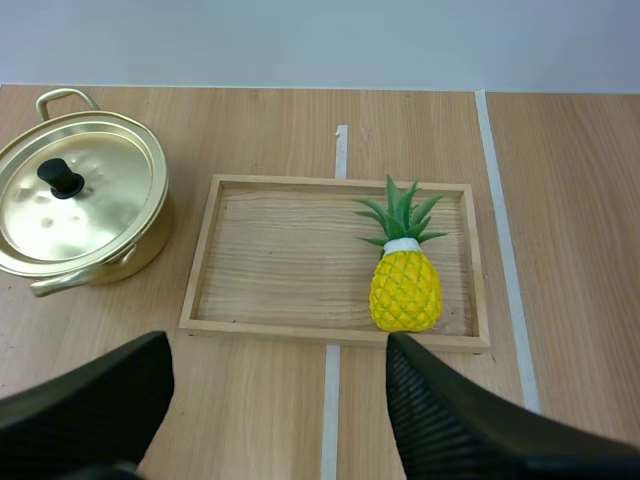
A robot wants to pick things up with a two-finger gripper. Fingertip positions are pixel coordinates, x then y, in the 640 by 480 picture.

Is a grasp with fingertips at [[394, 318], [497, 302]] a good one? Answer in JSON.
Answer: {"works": false, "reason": "finger_hits_object"}

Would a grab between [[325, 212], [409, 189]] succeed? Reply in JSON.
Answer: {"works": false, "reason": "off_balance"}

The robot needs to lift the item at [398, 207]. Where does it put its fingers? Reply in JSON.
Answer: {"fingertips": [[354, 265], [441, 252]]}

